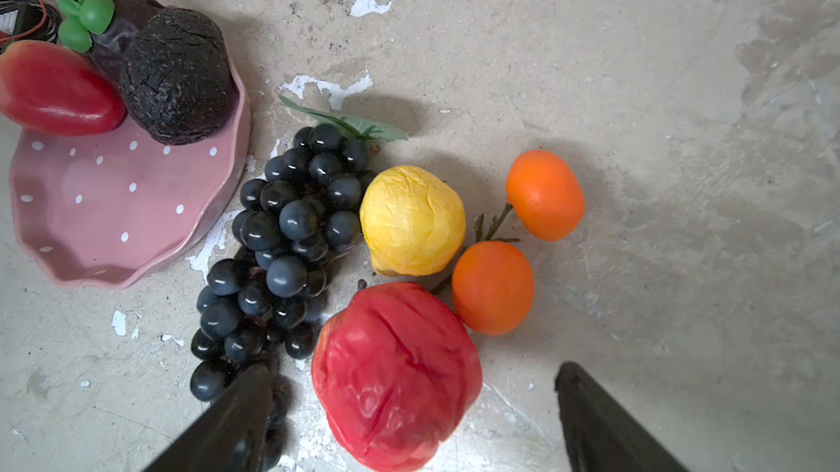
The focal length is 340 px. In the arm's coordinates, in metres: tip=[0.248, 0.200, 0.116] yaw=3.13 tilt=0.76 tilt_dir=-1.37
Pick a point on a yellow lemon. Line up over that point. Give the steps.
Yellow lemon: pixel (411, 220)
Going straight down, the gripper lands at: (431, 360)
Gap right in the picture ≈ -0.010 m
Gap up in the picture ≈ 0.054 m
Picture right, in the arm's axes = (cos(yaw), sin(yaw)) = (cos(3.13), sin(3.13)) = (-1.000, 0.012)
Picture up, in the arm's axes = (-sin(yaw), cos(yaw)) = (-0.012, -1.000)
Move = gap right * picture right + gap up * picture up = -0.010 * (-1.000, 0.012) + 0.054 * (-0.012, -1.000) = (0.009, -0.054) m
New position = tip + move = (0.248, 0.200) + (0.009, -0.054) = (0.257, 0.146) m
Length of the move = sqrt(0.009^2 + (-0.054)^2) = 0.055 m
Lined up before the move (within 0.02 m)? 0.055 >= 0.02, so no
